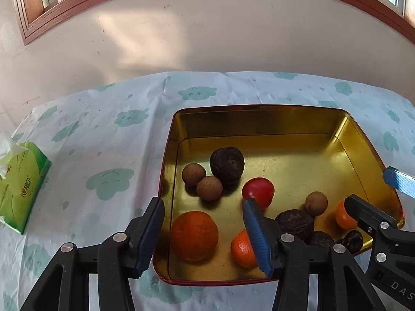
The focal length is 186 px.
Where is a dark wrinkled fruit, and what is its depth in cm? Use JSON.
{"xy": [227, 164], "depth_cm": 18.2}
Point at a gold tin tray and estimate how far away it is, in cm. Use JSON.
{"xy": [262, 120], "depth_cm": 22.2}
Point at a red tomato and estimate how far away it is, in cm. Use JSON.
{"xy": [259, 192], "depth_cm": 16.1}
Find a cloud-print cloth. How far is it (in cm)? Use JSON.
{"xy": [105, 141], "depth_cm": 25.5}
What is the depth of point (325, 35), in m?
0.361
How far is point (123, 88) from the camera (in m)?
0.354
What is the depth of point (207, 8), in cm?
35.8
